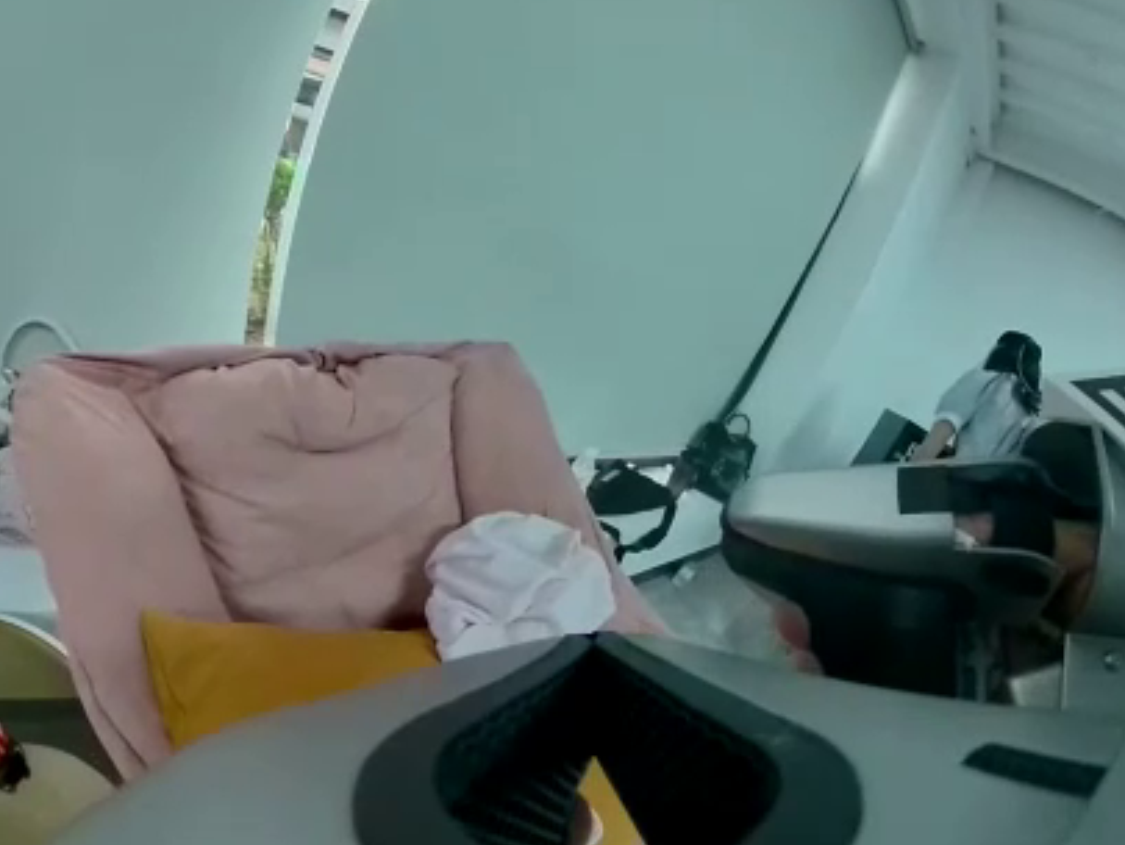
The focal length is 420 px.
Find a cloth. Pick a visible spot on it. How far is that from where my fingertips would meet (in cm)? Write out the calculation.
Where the fingertips would meet: pixel (609, 629), depth ≈ 11.0 cm
Cloth: pixel (520, 573), depth ≈ 48.0 cm
Forward = object depth − fingertip depth = 48.0 − 11.0 = 37.0 cm
Right of the fingertips ≈ -7.8 cm
Down from the fingertips ≈ 10.9 cm
Total distance = √(forward² + right² + down²) = √(37.0² + (-7.8)² + 10.9²) = 39.4 cm
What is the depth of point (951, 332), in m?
1.774
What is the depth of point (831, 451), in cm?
230.6
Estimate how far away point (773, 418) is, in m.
1.747
